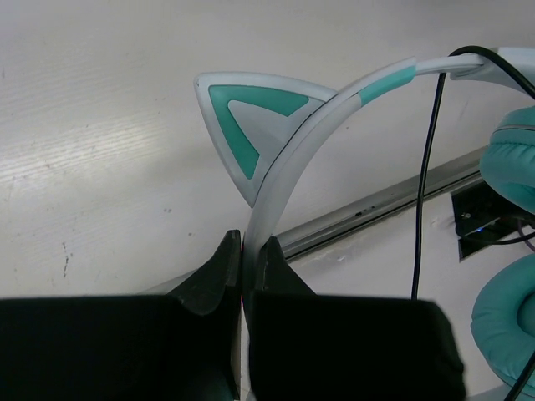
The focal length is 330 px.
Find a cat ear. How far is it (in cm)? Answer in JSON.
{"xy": [253, 112], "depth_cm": 12.3}
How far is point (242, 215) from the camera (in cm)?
42.6
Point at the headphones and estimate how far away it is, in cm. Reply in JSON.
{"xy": [268, 121], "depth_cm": 12.3}
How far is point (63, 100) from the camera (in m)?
0.345
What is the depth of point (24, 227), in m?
0.349
